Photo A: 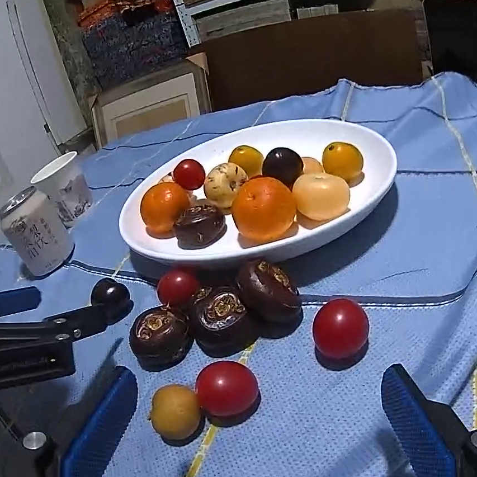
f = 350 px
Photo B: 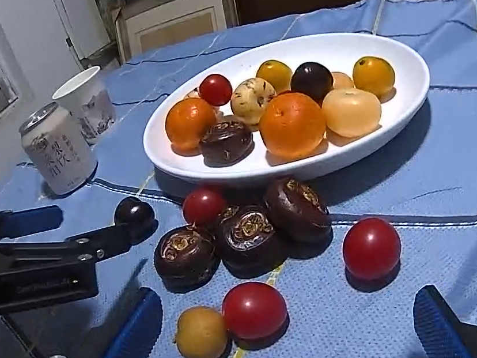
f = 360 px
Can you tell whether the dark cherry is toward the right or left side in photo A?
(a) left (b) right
(a) left

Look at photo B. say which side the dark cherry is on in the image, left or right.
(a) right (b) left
(b) left

